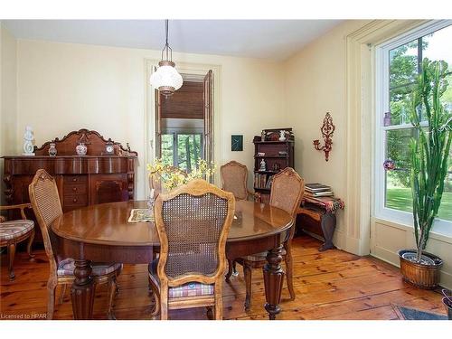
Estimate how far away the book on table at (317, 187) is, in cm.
352.7
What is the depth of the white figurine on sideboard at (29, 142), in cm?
336.1
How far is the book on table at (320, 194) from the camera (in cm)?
348.2
